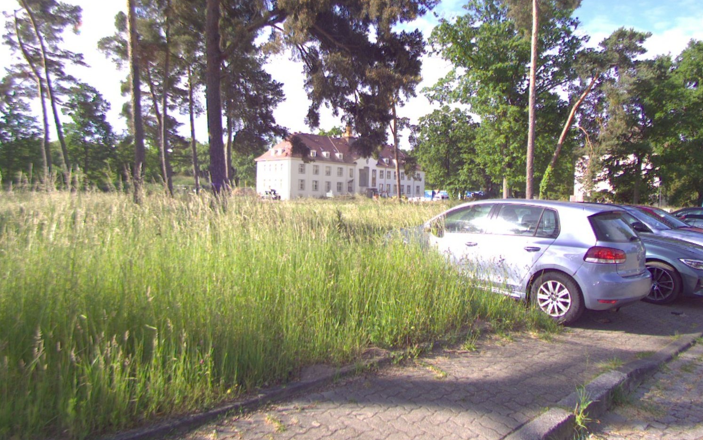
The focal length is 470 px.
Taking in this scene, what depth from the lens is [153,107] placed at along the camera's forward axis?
49017 millimetres

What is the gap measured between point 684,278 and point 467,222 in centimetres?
357

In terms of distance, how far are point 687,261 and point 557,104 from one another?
56.8 meters

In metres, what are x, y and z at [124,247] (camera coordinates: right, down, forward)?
(-1.84, 0.21, 3.84)

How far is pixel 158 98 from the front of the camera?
1782 inches

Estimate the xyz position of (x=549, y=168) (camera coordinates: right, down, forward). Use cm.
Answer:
(2216, -561, 5151)

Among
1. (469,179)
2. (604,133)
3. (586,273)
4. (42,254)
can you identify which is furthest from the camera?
(469,179)

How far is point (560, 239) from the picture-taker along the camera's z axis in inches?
223

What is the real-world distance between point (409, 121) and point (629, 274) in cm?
6031

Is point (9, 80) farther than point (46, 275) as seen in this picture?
Yes

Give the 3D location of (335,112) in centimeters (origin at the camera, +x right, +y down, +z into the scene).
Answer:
(-45, -299, 1342)

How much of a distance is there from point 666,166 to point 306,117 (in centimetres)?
6405

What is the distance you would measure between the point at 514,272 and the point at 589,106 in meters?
53.1

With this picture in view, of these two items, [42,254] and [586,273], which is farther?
[586,273]

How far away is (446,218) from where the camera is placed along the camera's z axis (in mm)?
6087

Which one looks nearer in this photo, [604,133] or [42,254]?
[42,254]

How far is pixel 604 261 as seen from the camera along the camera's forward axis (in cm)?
533

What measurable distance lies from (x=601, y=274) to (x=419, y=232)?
83.9 inches

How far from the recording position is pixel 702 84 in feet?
205

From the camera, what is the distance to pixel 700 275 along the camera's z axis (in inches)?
263

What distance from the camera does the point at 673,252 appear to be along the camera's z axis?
6.96 m

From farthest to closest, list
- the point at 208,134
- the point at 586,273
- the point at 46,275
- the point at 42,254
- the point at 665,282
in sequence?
the point at 208,134 > the point at 665,282 > the point at 586,273 > the point at 42,254 > the point at 46,275

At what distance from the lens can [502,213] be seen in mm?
6458
